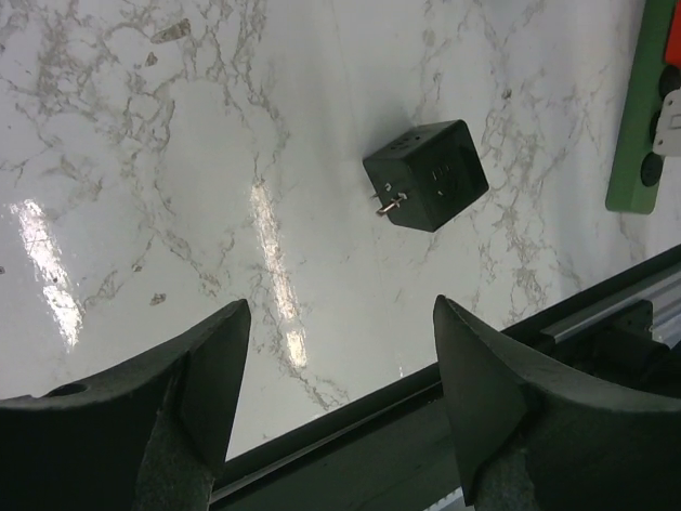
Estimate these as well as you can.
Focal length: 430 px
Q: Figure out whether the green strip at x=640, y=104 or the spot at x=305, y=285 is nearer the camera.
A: The spot at x=305, y=285
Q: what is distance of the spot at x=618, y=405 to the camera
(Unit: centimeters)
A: Approx. 6 cm
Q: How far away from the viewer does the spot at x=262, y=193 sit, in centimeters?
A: Approx. 30 cm
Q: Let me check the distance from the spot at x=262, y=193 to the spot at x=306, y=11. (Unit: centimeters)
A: Approx. 13 cm
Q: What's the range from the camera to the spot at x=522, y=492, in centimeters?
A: Approx. 8 cm
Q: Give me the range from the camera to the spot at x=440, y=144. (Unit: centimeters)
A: Approx. 29 cm
